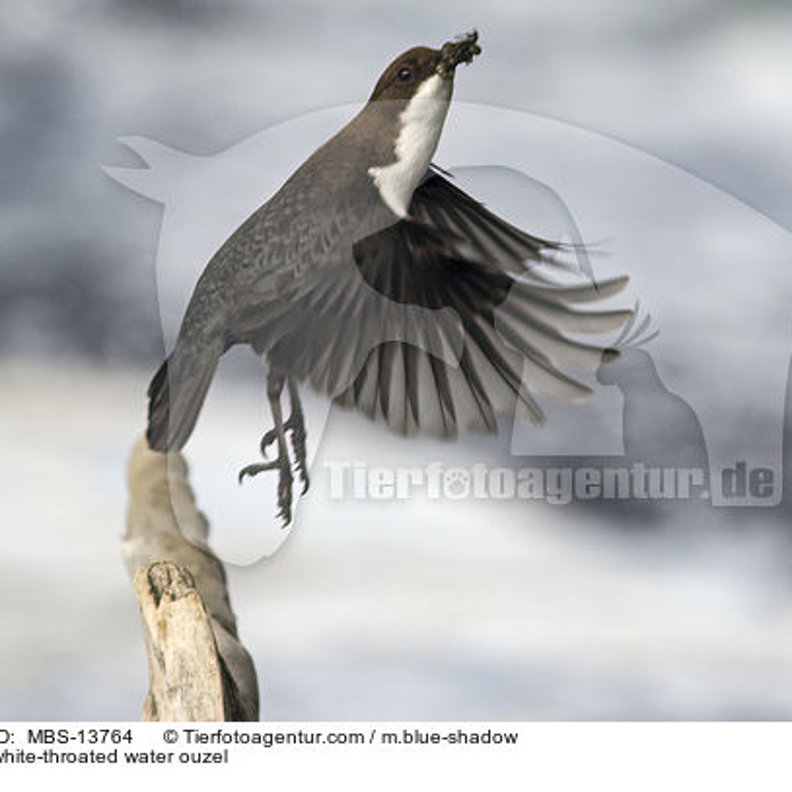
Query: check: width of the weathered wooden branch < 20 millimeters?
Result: nope
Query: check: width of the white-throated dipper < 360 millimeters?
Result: yep
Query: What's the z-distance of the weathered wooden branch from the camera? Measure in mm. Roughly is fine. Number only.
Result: 546
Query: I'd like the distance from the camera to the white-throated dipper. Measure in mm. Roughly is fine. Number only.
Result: 550
